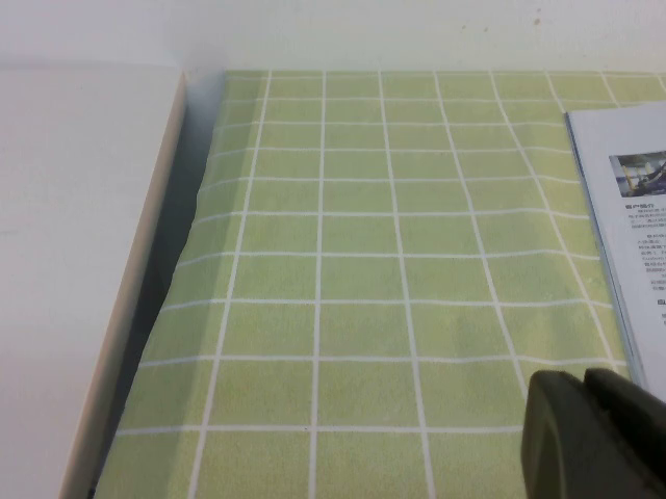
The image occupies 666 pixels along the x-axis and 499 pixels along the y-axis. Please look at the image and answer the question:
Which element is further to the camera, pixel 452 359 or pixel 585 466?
pixel 452 359

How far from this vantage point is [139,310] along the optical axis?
1.297 ft

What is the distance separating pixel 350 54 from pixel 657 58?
27.9 cm

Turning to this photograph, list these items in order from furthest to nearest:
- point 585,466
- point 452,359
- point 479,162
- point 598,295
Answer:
1. point 479,162
2. point 598,295
3. point 452,359
4. point 585,466

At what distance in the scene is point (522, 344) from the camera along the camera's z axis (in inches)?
12.80

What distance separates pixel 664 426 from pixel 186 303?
0.948ft

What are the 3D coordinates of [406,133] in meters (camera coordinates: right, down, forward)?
(0.061, -0.098, 0.494)

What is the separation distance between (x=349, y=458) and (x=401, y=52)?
0.408 meters

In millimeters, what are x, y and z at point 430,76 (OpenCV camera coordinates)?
(92, -166, 573)

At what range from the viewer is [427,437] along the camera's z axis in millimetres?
282

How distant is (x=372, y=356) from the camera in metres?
0.318

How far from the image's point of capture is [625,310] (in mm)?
344

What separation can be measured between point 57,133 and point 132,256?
170 millimetres

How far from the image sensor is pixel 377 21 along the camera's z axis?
0.551 m

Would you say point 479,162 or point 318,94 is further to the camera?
point 318,94

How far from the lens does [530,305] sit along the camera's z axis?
348 millimetres

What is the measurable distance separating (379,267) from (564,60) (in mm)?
333

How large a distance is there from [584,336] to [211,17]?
0.407 metres

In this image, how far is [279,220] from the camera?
1.330 ft

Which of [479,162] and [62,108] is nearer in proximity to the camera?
[479,162]

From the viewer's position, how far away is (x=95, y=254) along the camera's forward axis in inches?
14.90

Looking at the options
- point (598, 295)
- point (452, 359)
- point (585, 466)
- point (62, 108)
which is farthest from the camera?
point (62, 108)

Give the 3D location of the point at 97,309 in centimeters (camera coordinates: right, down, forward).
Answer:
(-12.6, 2.8, 34.3)
